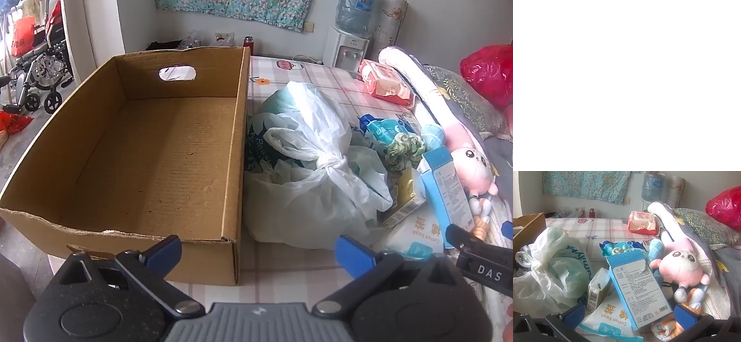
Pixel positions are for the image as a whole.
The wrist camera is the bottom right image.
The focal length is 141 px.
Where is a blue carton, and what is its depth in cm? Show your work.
Position in the image: (636, 287)
Edges: (621, 253), (653, 321)
Apparent size = sqrt((653 - 621)^2 + (321 - 253)^2) = 75 px
Physical size ≈ 13.0 cm
Distance = focal length * physical size / apparent size = 141 * 13.0 / 75 = 24.4 cm
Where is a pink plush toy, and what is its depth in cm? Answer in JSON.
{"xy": [683, 269], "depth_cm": 26.7}
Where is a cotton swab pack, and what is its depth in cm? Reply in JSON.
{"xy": [612, 323], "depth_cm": 22.2}
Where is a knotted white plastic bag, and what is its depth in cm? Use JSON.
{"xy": [552, 274], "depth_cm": 22.9}
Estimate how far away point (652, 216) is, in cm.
60.7
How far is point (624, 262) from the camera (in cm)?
24.4
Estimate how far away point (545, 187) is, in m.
1.485
